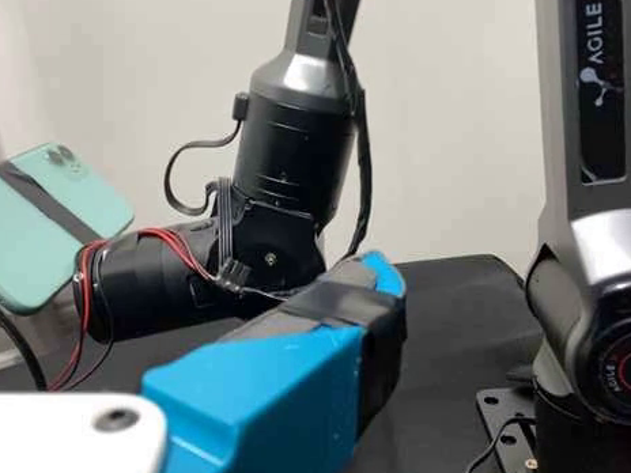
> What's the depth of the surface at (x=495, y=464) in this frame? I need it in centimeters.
About 45.0 centimeters.
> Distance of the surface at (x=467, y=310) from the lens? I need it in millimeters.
The camera is 660 millimeters from the surface at (x=467, y=310).
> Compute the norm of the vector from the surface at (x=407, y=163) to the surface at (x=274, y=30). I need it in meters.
They're about 0.233 meters apart.
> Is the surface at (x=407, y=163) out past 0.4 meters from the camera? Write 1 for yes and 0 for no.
1
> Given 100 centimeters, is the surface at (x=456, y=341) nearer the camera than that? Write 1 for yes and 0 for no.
1
